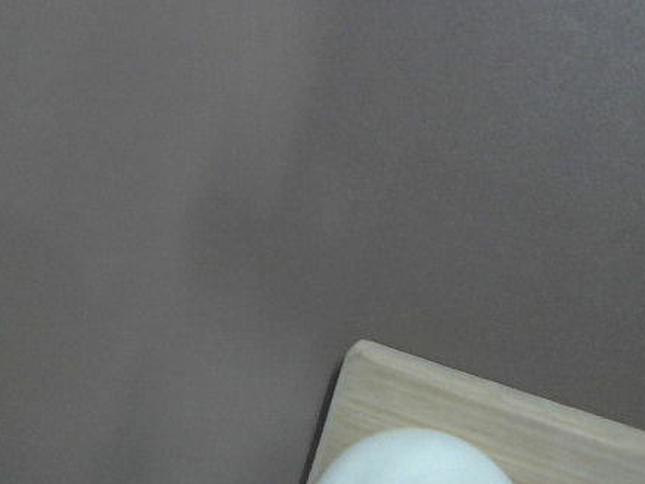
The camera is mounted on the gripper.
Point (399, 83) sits 20.8 centimeters from the camera.
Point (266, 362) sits 21.7 centimeters from the camera.
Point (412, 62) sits 20.7 centimeters from the camera.
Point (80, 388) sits 23.0 centimeters from the camera.
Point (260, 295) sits 21.7 centimeters from the camera.
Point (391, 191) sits 20.8 centimeters from the camera.
